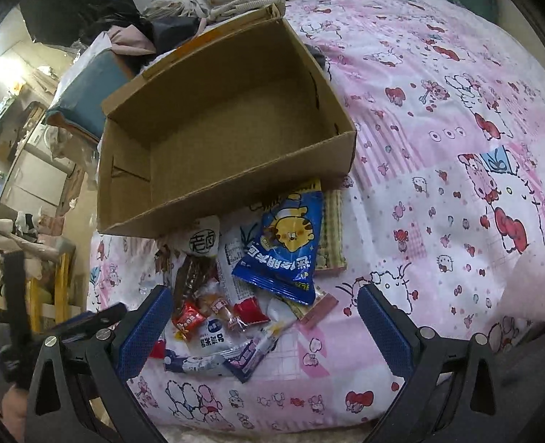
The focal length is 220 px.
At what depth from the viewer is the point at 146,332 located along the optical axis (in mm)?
74

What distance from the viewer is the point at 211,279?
0.22m

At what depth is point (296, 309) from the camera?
19.2 centimetres

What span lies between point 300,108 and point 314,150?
0.14 meters

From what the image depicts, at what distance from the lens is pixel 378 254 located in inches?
7.44

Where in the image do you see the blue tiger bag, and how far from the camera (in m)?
(286,243), 0.187 m

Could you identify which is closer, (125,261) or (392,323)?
(392,323)

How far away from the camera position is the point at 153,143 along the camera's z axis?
1.073 feet

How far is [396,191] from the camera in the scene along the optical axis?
198 mm

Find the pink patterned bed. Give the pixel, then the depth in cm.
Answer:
[437, 134], 19.3 cm

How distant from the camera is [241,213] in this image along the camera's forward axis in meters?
0.26

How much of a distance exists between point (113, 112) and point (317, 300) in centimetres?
35.9

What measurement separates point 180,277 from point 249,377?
0.14 meters

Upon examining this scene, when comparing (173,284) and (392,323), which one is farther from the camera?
(173,284)

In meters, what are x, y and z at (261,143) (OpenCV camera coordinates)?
(-0.014, -0.098, 0.268)

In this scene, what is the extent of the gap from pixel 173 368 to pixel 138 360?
7.14 inches

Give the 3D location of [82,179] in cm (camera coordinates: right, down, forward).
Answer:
(-190.3, -42.6, 159.5)

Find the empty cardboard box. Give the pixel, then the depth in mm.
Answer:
(221, 120), 293 mm

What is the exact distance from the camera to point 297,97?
26.5 cm
